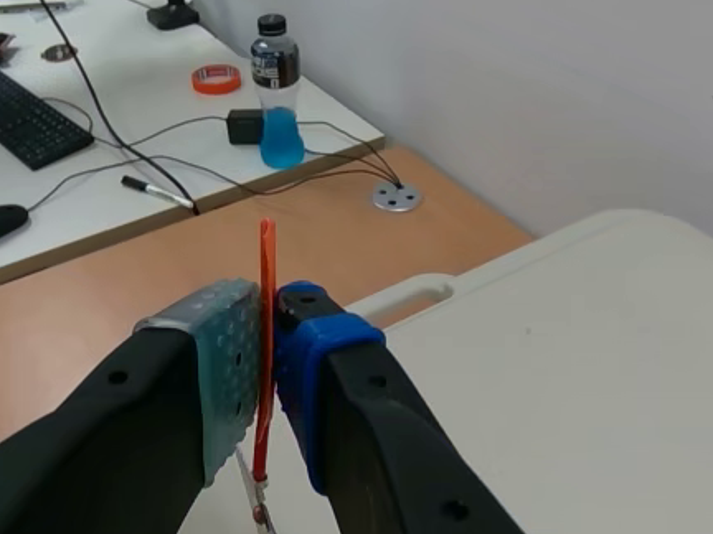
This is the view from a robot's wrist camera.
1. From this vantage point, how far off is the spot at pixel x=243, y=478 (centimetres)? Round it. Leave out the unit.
37
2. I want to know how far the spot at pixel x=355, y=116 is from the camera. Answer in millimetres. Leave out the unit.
1121
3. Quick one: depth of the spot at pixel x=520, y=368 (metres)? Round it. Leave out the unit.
0.44
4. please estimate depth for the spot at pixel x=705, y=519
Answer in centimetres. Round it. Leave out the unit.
36
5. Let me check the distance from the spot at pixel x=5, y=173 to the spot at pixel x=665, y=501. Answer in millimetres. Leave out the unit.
993
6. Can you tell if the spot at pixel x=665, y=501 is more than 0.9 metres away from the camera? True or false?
False.
